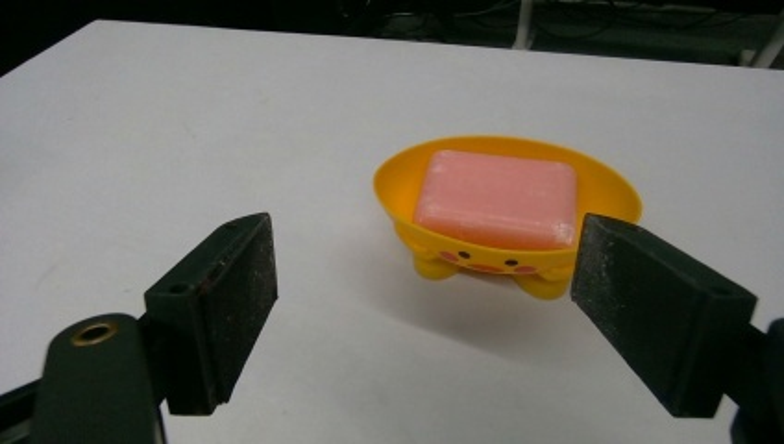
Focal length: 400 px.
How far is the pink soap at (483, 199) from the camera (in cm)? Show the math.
Real size ≈ 7.2 cm
Edges: (421, 192), (573, 210)
Size in the image = sqrt((573 - 421)^2 + (210 - 192)^2) = 153 px
Distance = focal length * real size / size in the image = 400 * 7.2 / 153 = 18.8 cm
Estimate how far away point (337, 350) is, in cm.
21.4
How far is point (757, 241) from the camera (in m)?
0.224
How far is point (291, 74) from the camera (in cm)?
39.3
